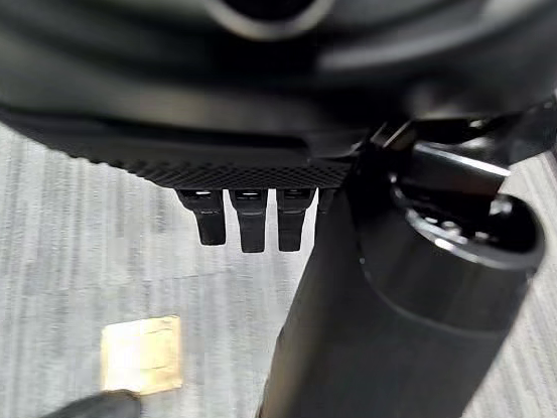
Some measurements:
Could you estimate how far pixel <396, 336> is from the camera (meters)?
About 0.064 meters.
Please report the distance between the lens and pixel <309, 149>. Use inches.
About 2.5 inches.
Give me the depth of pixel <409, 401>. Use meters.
About 0.069 meters.
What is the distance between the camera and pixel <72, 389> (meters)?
About 0.521 meters.
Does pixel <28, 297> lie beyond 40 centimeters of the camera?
Yes.
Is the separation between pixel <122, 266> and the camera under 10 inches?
No.
